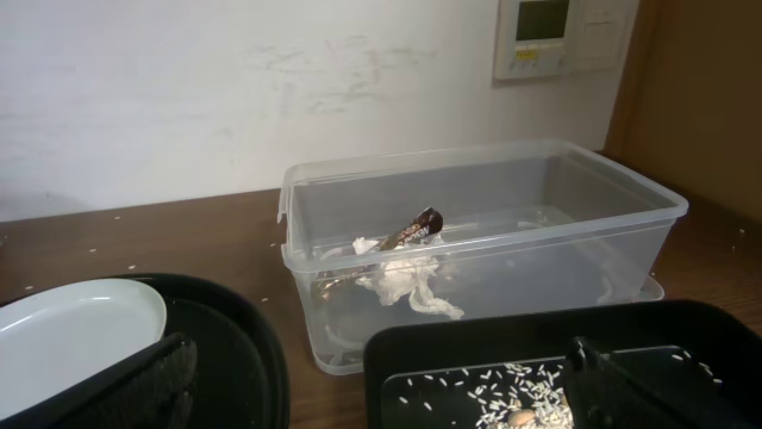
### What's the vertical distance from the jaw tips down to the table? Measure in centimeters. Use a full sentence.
To bring its tips level with the table, the hand must descend 18.0 cm.

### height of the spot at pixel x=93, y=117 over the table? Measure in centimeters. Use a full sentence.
Measured up from the table, the spot at pixel x=93, y=117 is at 13.6 cm.

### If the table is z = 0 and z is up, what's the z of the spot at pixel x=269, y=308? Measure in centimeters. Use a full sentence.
Relative to the table, the height of the spot at pixel x=269, y=308 is 0.0 cm.

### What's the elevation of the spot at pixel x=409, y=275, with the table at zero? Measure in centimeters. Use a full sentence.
Relative to the table, the height of the spot at pixel x=409, y=275 is 8.3 cm.

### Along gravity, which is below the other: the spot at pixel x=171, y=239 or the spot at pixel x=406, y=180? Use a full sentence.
The one that's lower is the spot at pixel x=171, y=239.

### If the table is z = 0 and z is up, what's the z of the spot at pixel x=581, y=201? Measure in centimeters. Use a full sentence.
Relative to the table, the height of the spot at pixel x=581, y=201 is 5.9 cm.

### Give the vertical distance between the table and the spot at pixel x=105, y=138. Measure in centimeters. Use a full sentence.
The spot at pixel x=105, y=138 is 10.6 cm above the table.

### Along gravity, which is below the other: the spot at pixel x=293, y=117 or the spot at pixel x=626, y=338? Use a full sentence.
Of the spot at pixel x=293, y=117 and the spot at pixel x=626, y=338, the spot at pixel x=626, y=338 is lower.

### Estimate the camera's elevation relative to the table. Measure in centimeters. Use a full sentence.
The camera is 25.5 cm above the table.

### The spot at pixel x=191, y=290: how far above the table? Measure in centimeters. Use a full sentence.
The spot at pixel x=191, y=290 is 2.4 cm above the table.

